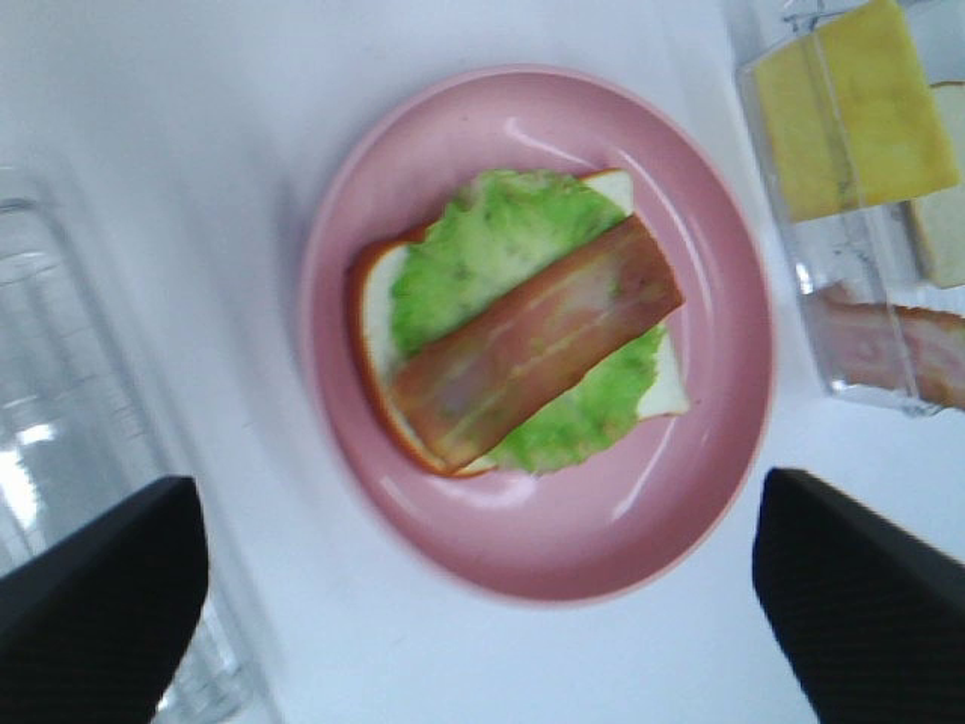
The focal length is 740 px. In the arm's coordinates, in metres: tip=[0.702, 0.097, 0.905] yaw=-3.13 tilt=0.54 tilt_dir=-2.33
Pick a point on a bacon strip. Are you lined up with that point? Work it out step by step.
Bacon strip: pixel (474, 383)
Where the gripper would land: (296, 418)
Error right in the picture ≈ 0.058 m
Error up in the picture ≈ 0.014 m
Picture right, in the arm's axes = (cos(yaw), sin(yaw)) = (cos(-3.13), sin(-3.13)) = (-1.000, -0.012)
Picture up, in the arm's axes = (-sin(yaw), cos(yaw)) = (0.012, -1.000)
Move = error right × picture right + error up × picture up = 0.058 × (-1.000, -0.012) + 0.014 × (0.012, -1.000) = (-0.058, -0.015) m
Target = tip + move = (0.702, 0.097) + (-0.058, -0.015) = (0.644, 0.082) m
Length of the move = √((-0.058)² + (-0.015)²) = 0.060 m
Lined up (within 0.02 m)? 0.060 ≥ 0.02, so no
